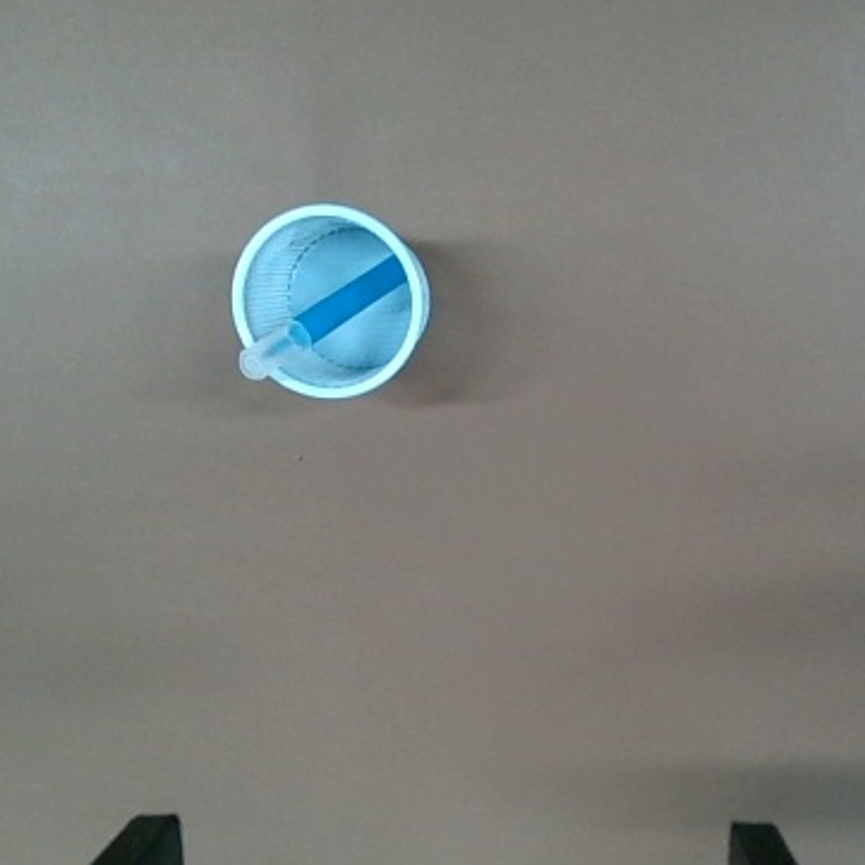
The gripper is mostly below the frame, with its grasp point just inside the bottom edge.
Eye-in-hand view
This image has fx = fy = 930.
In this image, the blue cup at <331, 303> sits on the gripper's left.
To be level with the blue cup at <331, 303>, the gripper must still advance 323 millimeters.
